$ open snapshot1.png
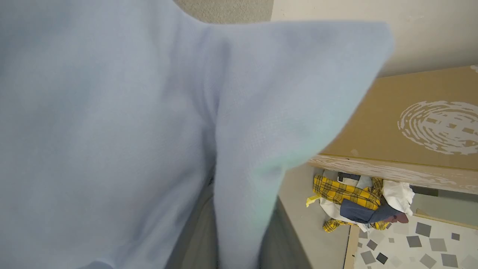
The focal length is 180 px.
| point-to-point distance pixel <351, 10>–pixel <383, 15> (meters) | 0.060 |
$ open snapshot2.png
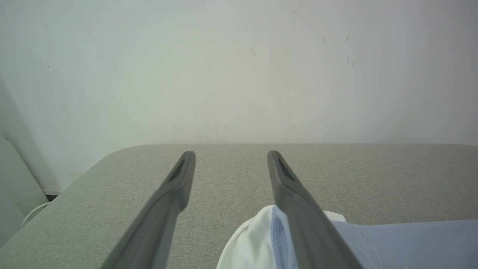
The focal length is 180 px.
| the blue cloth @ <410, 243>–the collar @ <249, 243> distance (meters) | 0.192 |
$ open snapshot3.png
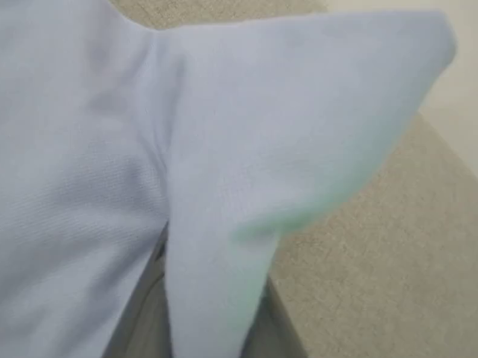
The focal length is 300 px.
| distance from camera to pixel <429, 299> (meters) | 0.235 |
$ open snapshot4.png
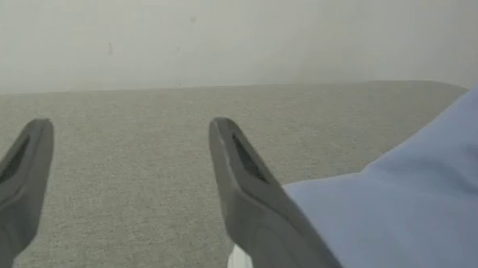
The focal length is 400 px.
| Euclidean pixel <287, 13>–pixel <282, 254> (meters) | 0.603 |
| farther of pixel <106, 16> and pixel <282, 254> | pixel <106, 16> |
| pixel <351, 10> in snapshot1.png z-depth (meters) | 0.363 |
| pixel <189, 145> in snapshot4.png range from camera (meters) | 0.328 |
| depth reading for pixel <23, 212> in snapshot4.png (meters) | 0.073 |
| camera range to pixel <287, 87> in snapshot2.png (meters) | 0.570 |
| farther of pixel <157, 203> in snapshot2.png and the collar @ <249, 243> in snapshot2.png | collar @ <249, 243> in snapshot2.png |
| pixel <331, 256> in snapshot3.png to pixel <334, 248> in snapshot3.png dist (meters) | 0.006 |
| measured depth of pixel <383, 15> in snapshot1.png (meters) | 0.346 |
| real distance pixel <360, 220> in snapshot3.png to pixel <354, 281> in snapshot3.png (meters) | 0.043 |
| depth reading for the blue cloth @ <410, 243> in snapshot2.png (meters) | 0.206 |
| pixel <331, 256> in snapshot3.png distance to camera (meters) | 0.199 |
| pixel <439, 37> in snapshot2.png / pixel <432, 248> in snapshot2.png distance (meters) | 0.598 |
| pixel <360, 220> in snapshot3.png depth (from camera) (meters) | 0.220 |
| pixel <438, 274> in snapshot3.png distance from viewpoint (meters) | 0.250 |
